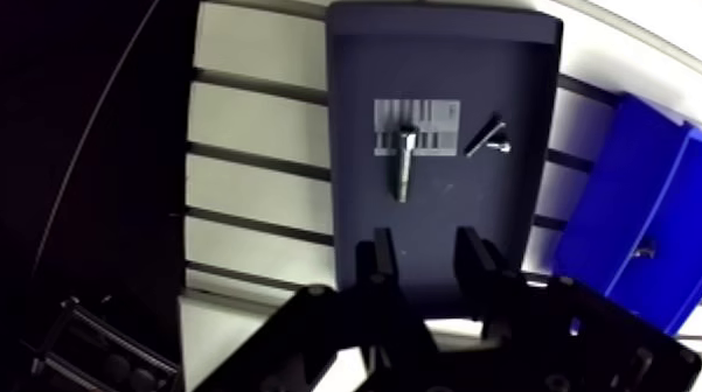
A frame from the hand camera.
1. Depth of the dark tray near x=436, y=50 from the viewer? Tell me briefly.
In this image, the depth of the dark tray near x=436, y=50 is roughly 23.9 cm.
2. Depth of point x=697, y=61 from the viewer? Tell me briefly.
In this image, the depth of point x=697, y=61 is roughly 24.0 cm.
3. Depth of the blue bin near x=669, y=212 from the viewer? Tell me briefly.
In this image, the depth of the blue bin near x=669, y=212 is roughly 28.7 cm.
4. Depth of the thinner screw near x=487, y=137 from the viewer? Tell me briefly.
In this image, the depth of the thinner screw near x=487, y=137 is roughly 25.9 cm.
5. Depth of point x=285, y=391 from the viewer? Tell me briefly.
In this image, the depth of point x=285, y=391 is roughly 9.9 cm.
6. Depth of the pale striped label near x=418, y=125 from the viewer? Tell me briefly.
In this image, the depth of the pale striped label near x=418, y=125 is roughly 26.1 cm.
